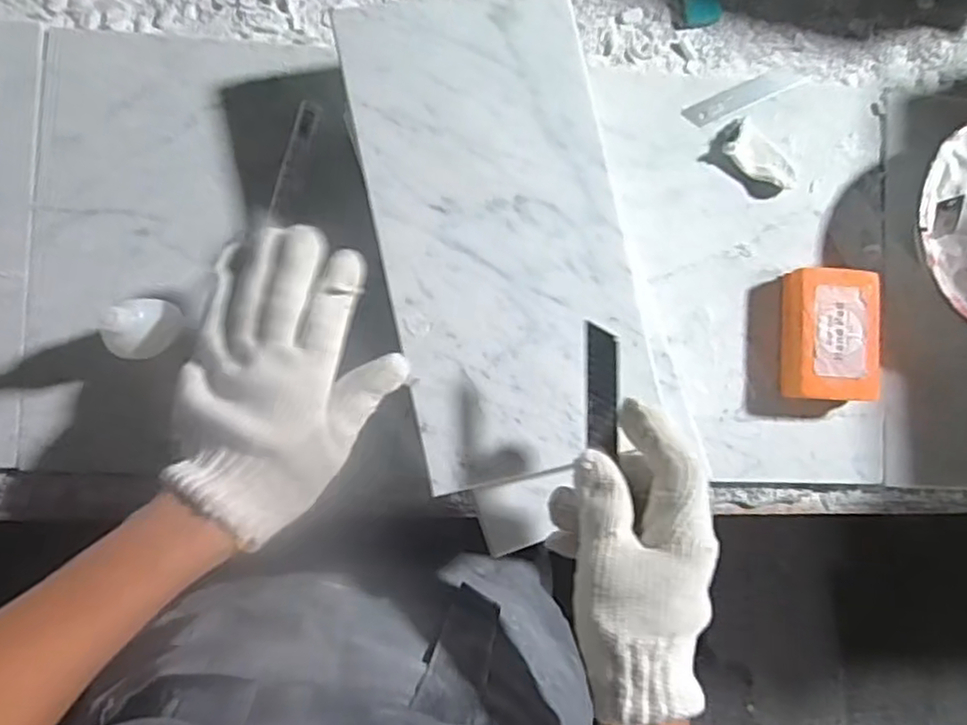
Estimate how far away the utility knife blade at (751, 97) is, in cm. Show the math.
Endpoints: (688, 121), (794, 73)
Actual span ≈ 8.8 cm
Span in the image = √((794 - 688)² + (121 - 73)²) = 116 px
Focal length ≈ 690 px
Distance = focal length × actual span / span in the image = 690 × 8.8 / 116 = 52.3 cm
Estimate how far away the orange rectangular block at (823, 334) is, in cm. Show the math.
Endpoints: (829, 267), (829, 401)
Actual span ≈ 9.7 cm
Span in the image = 401 - 267 = 134 px
Distance = focal length × actual span / span in the image = 690 × 9.7 / 134 = 49.9 cm
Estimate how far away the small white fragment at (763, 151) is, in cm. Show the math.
Endpoints: (737, 126), (795, 186)
Actual span ≈ 6.2 cm
Span in the image = √((795 - 737)² + (186 - 126)²) = 83 px
Distance = focal length × actual span / span in the image = 690 × 6.2 / 83 = 51.5 cm
